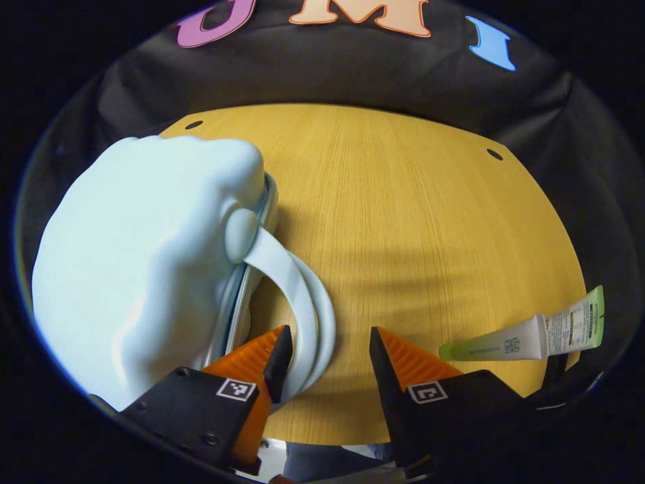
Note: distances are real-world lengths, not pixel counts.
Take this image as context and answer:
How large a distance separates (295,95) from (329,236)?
51.6cm

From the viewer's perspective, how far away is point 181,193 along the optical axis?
0.114 meters

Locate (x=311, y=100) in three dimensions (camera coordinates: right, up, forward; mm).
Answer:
(-38, 452, 482)

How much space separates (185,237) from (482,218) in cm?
36.8

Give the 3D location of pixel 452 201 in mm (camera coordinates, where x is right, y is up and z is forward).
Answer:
(199, 73, 283)

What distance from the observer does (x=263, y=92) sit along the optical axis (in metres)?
0.451

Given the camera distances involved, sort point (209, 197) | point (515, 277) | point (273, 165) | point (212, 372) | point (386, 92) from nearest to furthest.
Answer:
point (212, 372) → point (209, 197) → point (515, 277) → point (273, 165) → point (386, 92)

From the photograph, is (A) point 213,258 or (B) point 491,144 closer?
(A) point 213,258

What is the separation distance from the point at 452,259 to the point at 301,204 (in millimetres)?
205

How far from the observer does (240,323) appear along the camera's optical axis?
0.439 ft

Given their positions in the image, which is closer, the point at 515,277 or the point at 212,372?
the point at 212,372

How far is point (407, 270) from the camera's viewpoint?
0.219 m

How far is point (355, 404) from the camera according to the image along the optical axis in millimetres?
141

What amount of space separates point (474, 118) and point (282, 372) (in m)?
0.762

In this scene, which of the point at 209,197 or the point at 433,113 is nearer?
the point at 209,197

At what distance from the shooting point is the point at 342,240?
24.0cm

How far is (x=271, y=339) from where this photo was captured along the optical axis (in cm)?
11.8

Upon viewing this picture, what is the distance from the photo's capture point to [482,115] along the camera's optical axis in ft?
1.310

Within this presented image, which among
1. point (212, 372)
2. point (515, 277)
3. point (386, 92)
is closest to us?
point (212, 372)

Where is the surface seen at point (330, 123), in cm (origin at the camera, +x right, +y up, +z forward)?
(1.3, 29.6, 40.7)

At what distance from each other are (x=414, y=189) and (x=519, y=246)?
0.694 feet

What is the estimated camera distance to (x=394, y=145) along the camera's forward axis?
36.3cm

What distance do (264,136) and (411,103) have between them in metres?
0.418
